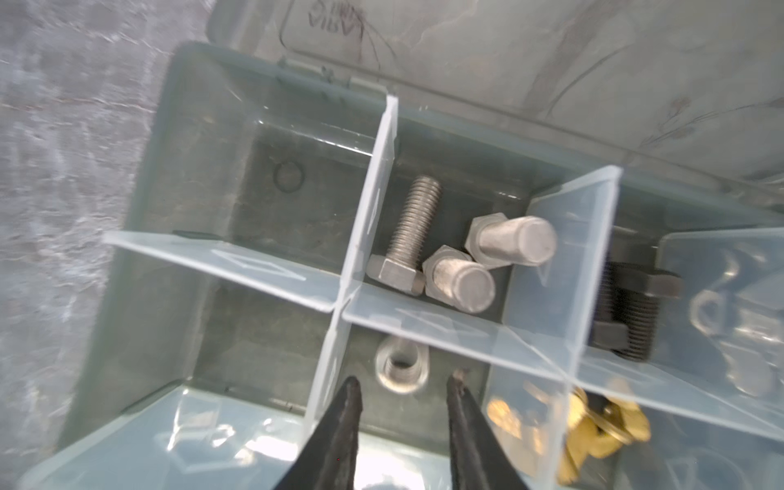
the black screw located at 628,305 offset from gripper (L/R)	10.3 centimeters right
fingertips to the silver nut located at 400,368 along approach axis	3.1 centimeters
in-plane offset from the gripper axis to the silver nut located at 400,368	0.1 centimeters right and 2.6 centimeters down
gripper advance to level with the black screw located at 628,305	3.5 centimeters
